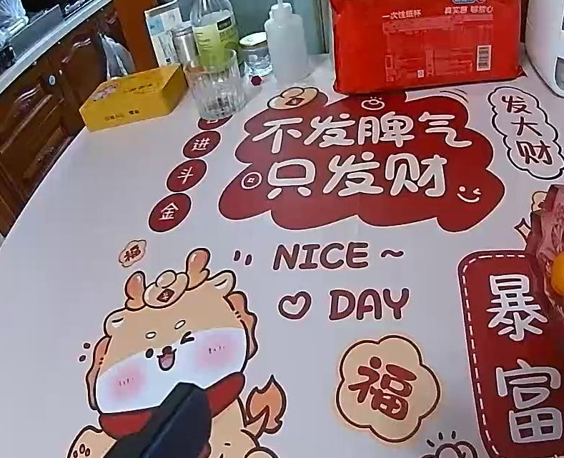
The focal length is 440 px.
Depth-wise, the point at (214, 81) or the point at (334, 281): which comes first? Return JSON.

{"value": "point at (334, 281)"}

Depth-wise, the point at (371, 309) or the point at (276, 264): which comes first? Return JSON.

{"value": "point at (371, 309)"}

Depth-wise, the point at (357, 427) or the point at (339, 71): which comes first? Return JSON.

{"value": "point at (357, 427)"}

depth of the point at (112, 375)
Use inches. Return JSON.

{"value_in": 15}

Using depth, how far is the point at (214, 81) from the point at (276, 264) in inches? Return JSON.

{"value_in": 13}

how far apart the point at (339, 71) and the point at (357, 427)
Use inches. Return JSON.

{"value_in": 19}

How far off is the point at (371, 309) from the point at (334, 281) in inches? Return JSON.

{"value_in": 2}

